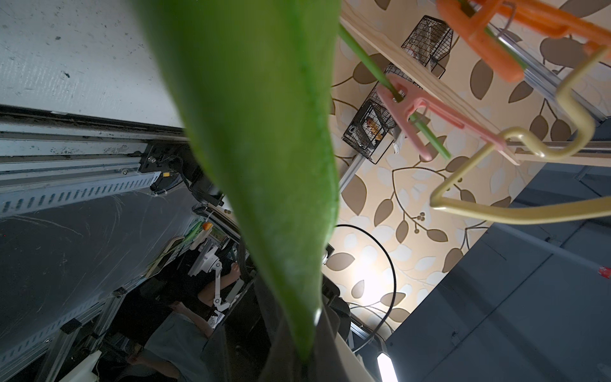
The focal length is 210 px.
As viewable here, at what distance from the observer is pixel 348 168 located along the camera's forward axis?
0.774 meters

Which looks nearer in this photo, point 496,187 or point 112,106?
point 112,106

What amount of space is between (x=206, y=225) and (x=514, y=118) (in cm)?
123.2

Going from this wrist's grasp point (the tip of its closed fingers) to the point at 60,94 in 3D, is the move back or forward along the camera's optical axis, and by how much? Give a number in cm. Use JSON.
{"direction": "forward", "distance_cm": 15.3}

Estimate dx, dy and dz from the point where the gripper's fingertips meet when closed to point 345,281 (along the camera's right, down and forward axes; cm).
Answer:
(16.4, 29.2, 76.8)

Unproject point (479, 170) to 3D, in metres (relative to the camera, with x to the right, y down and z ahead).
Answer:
(0.607, -0.068, 0.741)

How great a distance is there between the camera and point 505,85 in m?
0.703

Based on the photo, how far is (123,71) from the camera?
11.58 inches

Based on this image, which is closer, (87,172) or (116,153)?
(87,172)

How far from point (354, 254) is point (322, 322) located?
817mm

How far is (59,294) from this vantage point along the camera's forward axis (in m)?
0.432

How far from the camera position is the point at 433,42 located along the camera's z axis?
58.7cm

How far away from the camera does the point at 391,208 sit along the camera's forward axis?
0.809 m

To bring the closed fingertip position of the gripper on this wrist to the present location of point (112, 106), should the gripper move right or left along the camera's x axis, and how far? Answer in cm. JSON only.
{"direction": "left", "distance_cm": 28.0}

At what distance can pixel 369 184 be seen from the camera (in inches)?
31.71

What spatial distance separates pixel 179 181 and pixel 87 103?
0.323 meters

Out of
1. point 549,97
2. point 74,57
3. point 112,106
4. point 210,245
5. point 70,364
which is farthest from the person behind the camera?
point 210,245

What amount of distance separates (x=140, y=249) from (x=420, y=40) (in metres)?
0.966

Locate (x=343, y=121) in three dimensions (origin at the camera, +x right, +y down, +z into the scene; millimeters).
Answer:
(140, -236, 773)

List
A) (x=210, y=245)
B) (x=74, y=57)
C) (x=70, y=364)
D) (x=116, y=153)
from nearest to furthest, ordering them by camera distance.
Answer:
(x=74, y=57) → (x=116, y=153) → (x=70, y=364) → (x=210, y=245)

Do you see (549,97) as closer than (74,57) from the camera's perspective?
No

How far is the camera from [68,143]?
0.285 m

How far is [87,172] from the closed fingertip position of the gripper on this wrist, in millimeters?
420

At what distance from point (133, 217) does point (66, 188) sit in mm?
199

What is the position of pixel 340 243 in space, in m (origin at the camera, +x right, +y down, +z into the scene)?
(0.144, 0.198, 0.854)

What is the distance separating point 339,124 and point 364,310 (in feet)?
2.268

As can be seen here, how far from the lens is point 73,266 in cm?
42.0
